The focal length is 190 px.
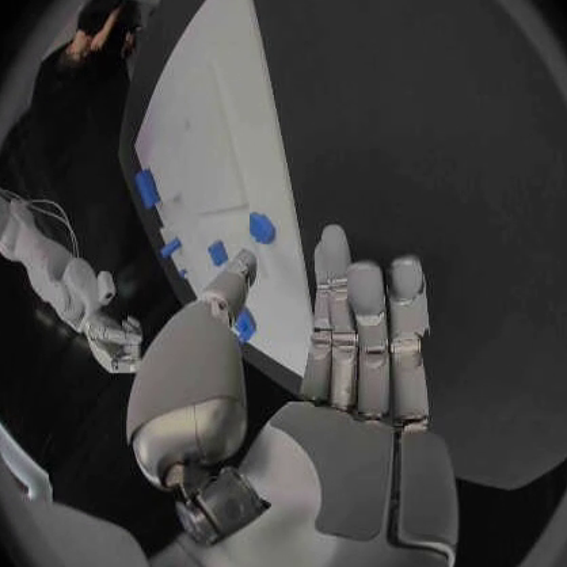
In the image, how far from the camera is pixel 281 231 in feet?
0.539

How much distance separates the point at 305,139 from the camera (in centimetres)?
11.4

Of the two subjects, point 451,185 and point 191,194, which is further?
point 191,194

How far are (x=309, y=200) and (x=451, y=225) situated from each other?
0.329 ft

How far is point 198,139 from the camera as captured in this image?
159mm

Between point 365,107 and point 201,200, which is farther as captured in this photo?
point 201,200

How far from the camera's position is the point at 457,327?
102 millimetres

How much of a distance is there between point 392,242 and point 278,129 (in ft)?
0.343

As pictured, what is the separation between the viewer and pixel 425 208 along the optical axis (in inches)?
3.47

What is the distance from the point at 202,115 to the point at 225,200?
0.073 meters

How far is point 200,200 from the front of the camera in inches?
8.38

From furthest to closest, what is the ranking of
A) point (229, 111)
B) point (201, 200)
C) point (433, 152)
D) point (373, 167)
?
point (201, 200)
point (229, 111)
point (373, 167)
point (433, 152)

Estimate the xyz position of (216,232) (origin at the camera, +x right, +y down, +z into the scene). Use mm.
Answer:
(-87, -53, 229)

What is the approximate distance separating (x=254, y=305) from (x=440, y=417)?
28.5cm

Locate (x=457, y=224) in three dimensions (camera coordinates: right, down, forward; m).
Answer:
(0.104, -0.031, 0.078)

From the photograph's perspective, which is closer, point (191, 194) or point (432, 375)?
point (432, 375)

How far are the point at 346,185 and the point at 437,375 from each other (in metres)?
0.167

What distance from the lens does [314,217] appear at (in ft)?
0.468

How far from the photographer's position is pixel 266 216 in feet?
0.543

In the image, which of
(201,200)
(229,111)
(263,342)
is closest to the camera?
(229,111)

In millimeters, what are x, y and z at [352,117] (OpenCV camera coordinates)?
(39, -80, 89)

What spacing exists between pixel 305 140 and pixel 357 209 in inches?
2.08

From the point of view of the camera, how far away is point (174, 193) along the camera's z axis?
241mm
